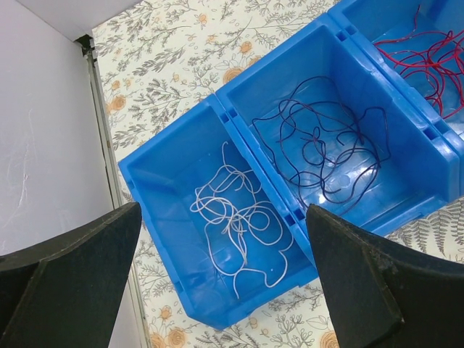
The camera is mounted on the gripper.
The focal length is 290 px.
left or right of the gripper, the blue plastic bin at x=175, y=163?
left
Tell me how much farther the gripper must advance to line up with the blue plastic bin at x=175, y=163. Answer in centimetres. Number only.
19.6
